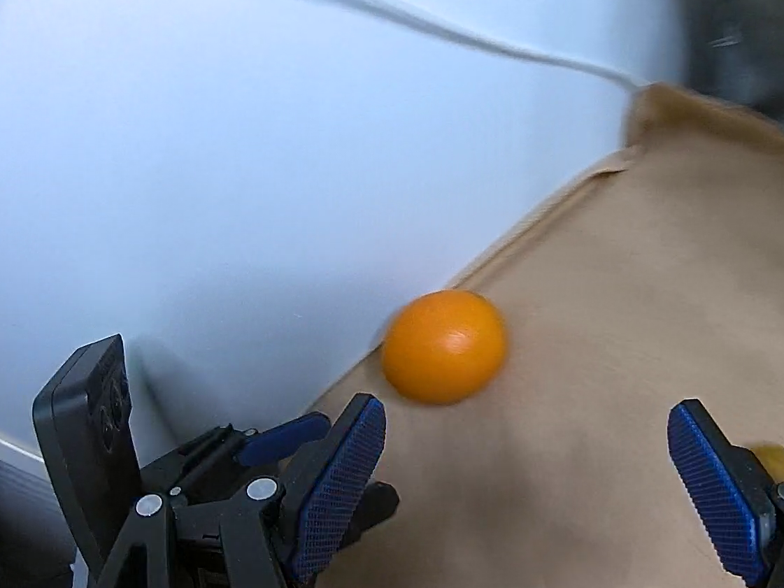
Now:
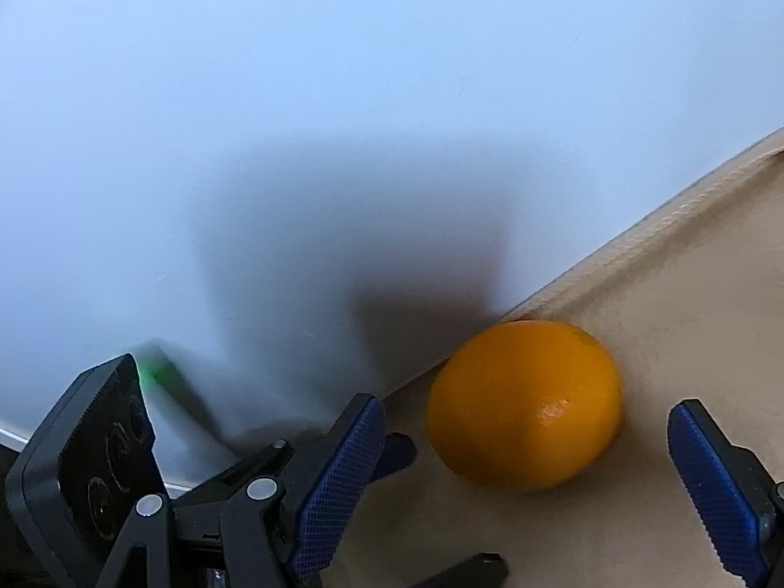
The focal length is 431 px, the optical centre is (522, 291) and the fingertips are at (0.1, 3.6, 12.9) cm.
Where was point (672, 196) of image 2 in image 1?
[528, 211]
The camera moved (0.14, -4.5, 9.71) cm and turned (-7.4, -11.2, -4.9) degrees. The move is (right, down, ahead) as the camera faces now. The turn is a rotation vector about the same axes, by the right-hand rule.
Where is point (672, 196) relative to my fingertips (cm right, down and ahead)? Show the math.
Same point in image 1: (528, 211)
Lens distortion: too large to triangulate
Depth ≈ 16.0 cm
Right of the camera ≈ 5.9 cm
Down from the camera ≈ -3.7 cm
Offset = (right, down, depth) - fingertips = (5.9, -3.7, 16.0) - (0.1, 3.6, 12.9) = (5.8, -7.3, 3.1) cm
Between the fingers? no
